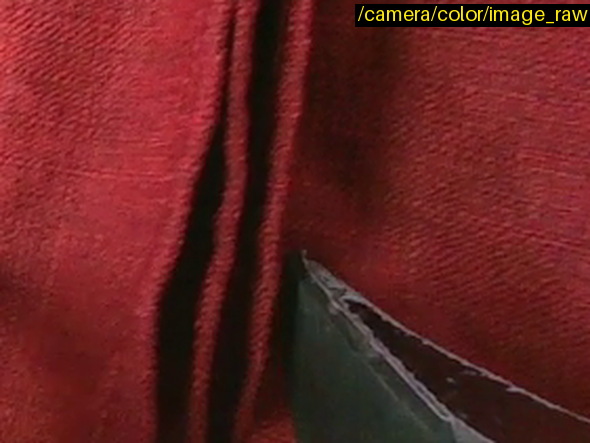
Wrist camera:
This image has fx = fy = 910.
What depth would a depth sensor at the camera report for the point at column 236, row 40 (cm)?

Estimated at 14.1 cm.

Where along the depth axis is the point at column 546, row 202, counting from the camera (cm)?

About 14.3 cm from the camera.

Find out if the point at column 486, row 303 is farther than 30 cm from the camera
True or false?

False

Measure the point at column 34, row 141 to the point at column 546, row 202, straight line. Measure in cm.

The distance is about 8.1 cm.

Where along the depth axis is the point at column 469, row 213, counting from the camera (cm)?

Somewhere near 14.6 cm.

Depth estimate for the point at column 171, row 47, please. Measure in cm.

Roughly 14.4 cm from the viewpoint.

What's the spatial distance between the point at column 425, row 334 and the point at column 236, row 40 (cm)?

5.5 cm or so.

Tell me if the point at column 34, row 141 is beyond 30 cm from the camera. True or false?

False

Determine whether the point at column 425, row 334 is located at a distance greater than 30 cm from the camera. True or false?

False

